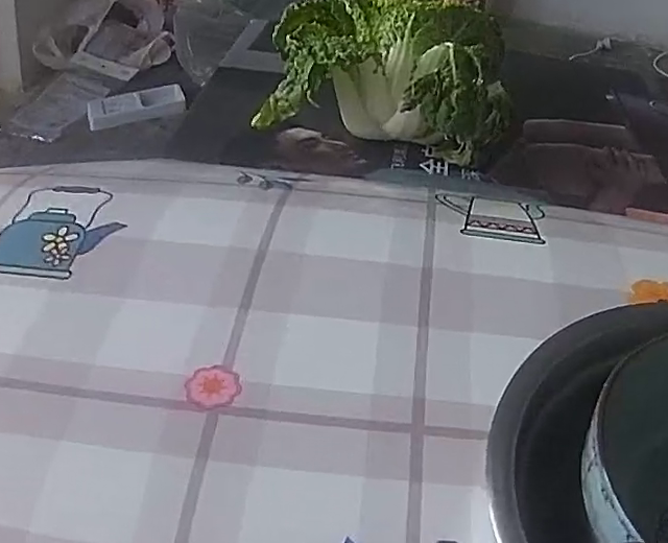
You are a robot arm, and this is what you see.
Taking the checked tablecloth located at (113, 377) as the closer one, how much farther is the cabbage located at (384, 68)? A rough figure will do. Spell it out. Twenty centimetres.
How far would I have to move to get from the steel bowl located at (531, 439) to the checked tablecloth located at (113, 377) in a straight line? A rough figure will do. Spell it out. Sixteen centimetres.
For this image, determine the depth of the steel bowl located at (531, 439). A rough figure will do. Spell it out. Twenty-one centimetres.
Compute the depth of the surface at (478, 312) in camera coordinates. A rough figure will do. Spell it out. Thirty-two centimetres.
